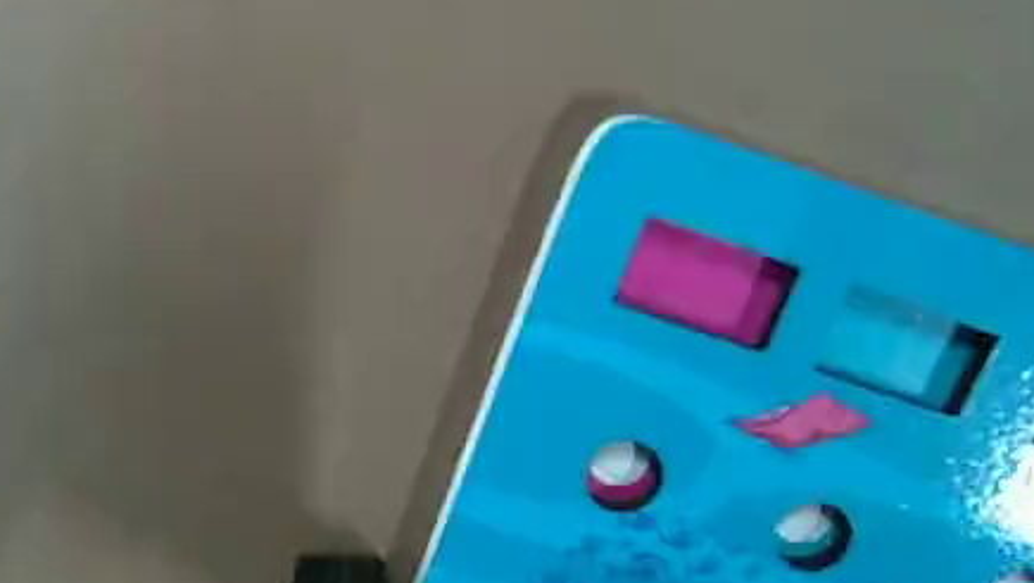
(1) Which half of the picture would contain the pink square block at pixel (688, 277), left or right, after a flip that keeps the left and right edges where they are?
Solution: Right.
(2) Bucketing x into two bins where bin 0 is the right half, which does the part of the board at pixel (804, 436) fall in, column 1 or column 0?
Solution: Column 0.
